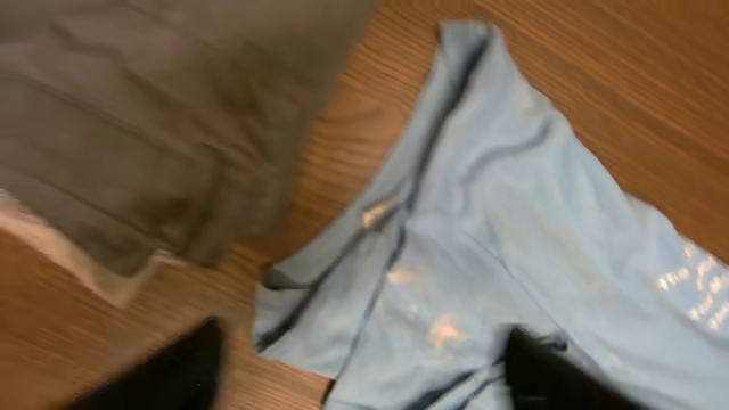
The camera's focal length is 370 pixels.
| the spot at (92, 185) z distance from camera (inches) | 6.1 |
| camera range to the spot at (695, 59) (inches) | 10.3 |
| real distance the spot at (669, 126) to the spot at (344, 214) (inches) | 9.6 |
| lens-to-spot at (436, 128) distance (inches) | 9.5 |
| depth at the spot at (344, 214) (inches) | 9.7 |
